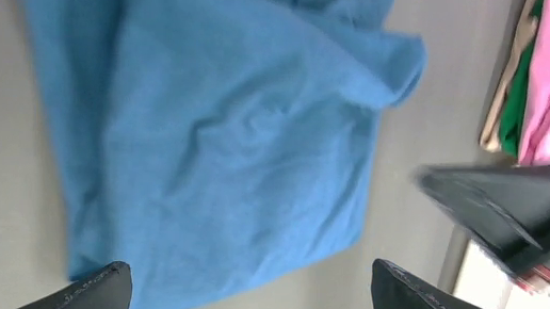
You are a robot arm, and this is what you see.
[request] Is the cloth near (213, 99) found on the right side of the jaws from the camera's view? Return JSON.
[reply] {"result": false}
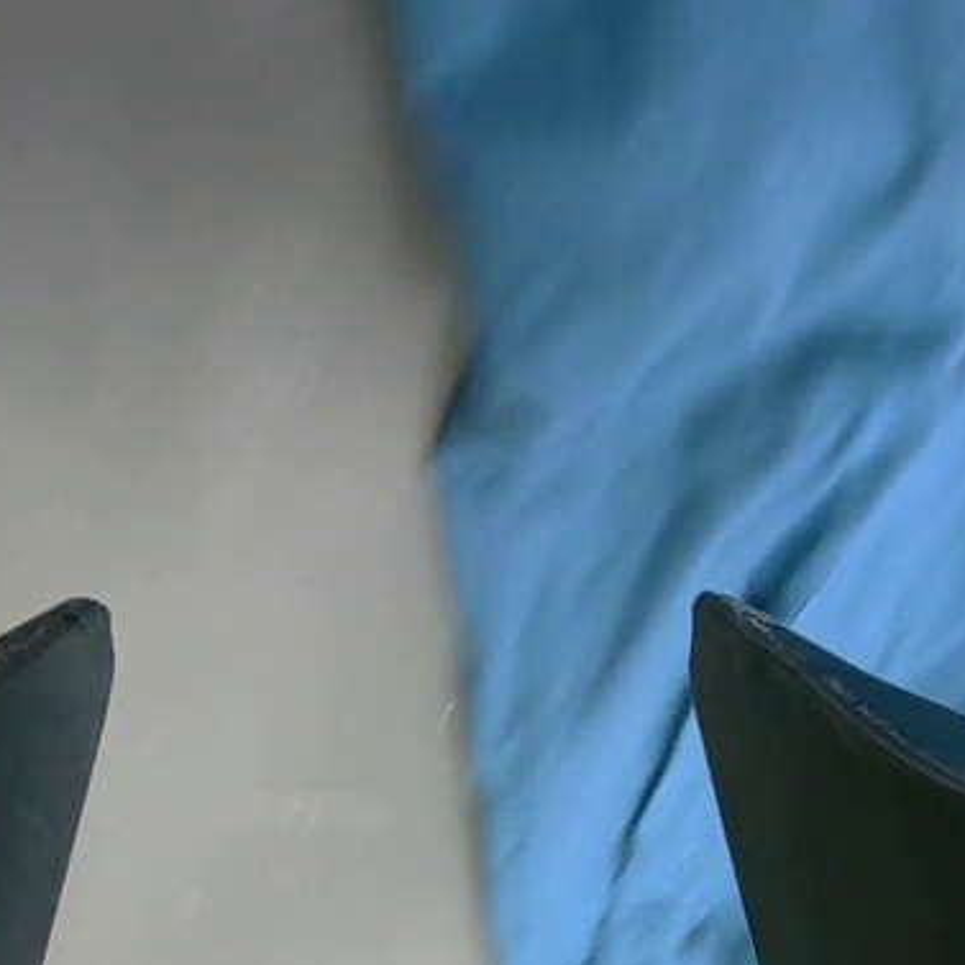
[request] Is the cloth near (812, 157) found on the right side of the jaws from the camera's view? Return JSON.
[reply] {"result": true}
